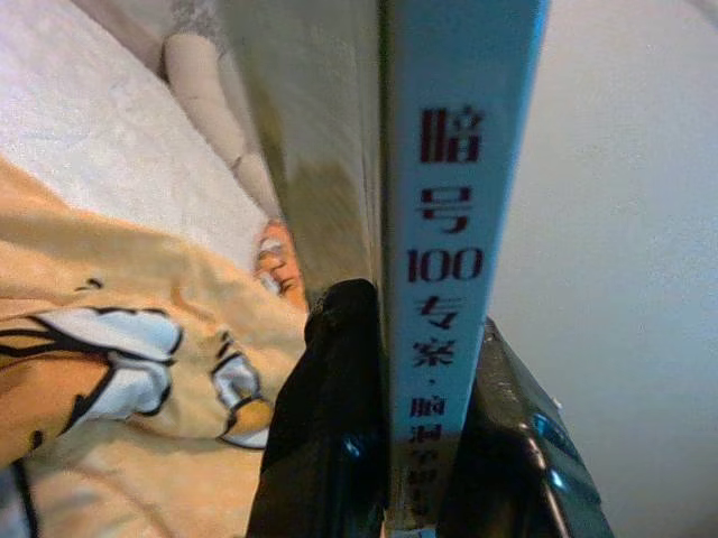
Estimate depth: the point at <339, 352>. Answer in centimetres. Tell me briefly.
=> Approximately 7.2 cm.
Estimate depth: the point at <450, 68>. Answer in centimetres. Tell me briefly.
=> Approximately 4.2 cm.
Estimate depth: the point at <157, 276>. Answer in centimetres. Tell me briefly.
=> Approximately 42.5 cm.
Estimate depth: the point at <148, 276>. Answer in centimetres. Tell me briefly.
=> Approximately 41.8 cm.
